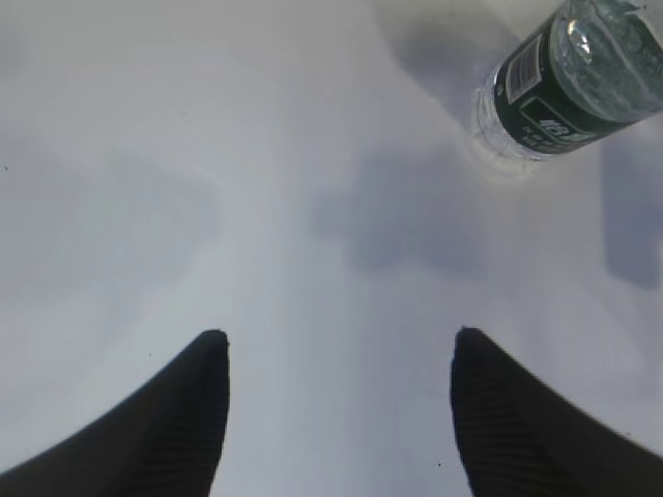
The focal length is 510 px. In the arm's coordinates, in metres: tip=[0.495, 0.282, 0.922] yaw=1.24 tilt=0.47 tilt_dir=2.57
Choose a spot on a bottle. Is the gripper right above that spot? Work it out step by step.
Bottle: at (583, 78)
Where the gripper would land: (302, 317)
Gap right in the image ≈ 0.101 m
Gap up in the image ≈ 0.097 m
Image right, in the arm's axes = (cos(yaw), sin(yaw)) = (cos(1.24), sin(1.24)) = (0.325, 0.946)
Image up, in the arm's axes = (-sin(yaw), cos(yaw)) = (-0.946, 0.325)
Move = gap right × image right + gap up × image up = 0.101 × (0.325, 0.946) + 0.097 × (-0.946, 0.325) = (-0.059, 0.127) m
Goal = tip + move = (0.495, 0.282) + (-0.059, 0.127) = (0.436, 0.409) m
Distance to move = √((-0.059)² + 0.127²) = 0.140 m
Lined up (within 0.02 m)? 0.140 ≥ 0.02, so no
